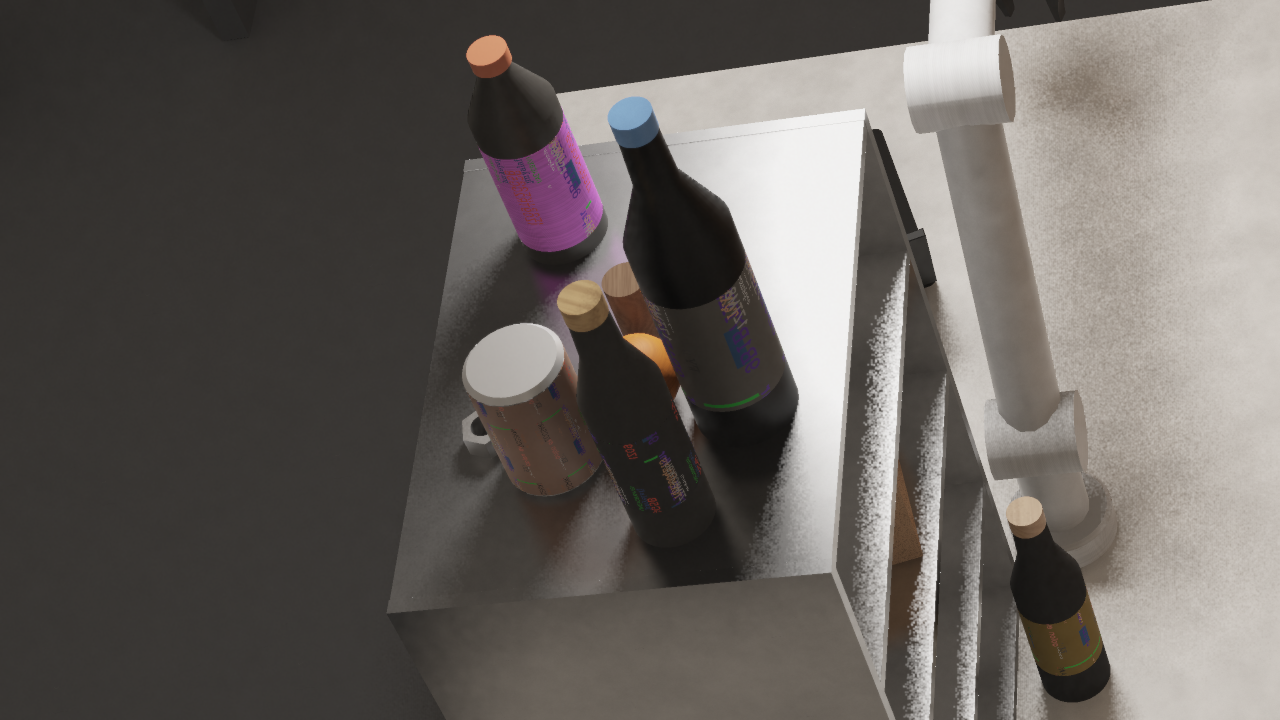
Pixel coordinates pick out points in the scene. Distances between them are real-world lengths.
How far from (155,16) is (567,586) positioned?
284.4 centimetres

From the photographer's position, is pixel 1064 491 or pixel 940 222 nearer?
pixel 1064 491

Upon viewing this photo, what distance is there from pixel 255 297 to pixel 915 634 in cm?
212.4

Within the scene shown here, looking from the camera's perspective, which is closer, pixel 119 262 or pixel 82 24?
pixel 119 262

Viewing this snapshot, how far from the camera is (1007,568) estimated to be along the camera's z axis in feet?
9.85

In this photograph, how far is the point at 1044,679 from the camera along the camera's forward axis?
2932mm

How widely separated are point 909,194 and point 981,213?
567 millimetres

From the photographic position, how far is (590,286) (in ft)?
7.31

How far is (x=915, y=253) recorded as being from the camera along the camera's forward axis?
3142mm

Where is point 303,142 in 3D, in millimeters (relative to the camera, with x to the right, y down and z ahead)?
(-468, -303, 4789)

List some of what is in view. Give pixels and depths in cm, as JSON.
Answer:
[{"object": "can", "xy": [531, 409], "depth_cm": 235.9}]

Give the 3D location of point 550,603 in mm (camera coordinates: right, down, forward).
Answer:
(-62, 168, 2376)

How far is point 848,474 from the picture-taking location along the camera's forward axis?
2.56 meters

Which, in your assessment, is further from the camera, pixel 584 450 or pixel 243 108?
pixel 243 108

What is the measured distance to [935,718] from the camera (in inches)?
108.94

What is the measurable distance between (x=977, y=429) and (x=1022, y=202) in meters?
0.28

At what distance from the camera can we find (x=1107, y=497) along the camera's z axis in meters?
3.02

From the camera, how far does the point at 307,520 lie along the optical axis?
14.191ft
